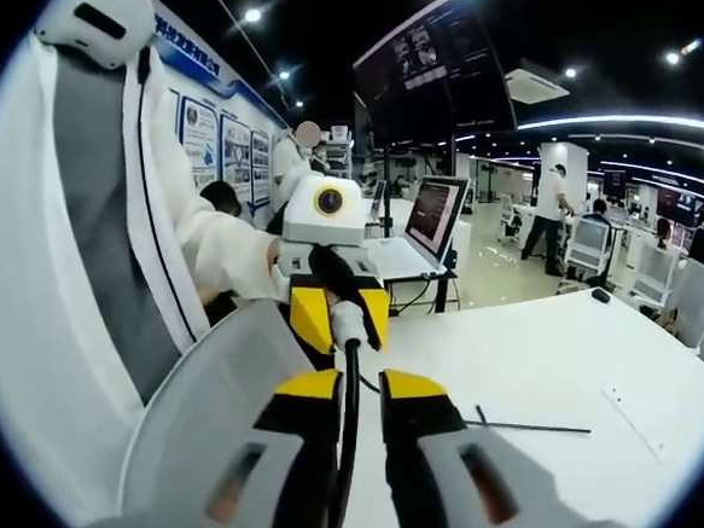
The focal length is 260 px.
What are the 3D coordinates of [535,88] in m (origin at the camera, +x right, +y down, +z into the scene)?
(2.234, -2.165, 1.943)

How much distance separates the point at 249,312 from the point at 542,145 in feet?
21.846

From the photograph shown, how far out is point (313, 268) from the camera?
0.643 ft

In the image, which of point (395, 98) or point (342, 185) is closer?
point (342, 185)

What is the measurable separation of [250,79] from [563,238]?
4672 millimetres

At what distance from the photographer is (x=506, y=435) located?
29.8 centimetres

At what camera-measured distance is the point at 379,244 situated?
86.9cm

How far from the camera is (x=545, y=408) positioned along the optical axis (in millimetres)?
322

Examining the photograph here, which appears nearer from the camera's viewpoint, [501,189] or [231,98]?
[231,98]

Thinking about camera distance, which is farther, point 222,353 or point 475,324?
point 475,324

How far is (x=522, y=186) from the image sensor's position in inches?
178.15

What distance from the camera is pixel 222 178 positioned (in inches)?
84.31

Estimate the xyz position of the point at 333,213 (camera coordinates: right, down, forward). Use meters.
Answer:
(-0.017, -0.046, 0.228)

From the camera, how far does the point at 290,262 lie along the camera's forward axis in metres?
0.200

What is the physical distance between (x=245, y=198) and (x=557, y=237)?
162.17 inches

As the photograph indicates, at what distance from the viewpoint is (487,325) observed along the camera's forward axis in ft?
2.055

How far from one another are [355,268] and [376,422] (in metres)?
0.317
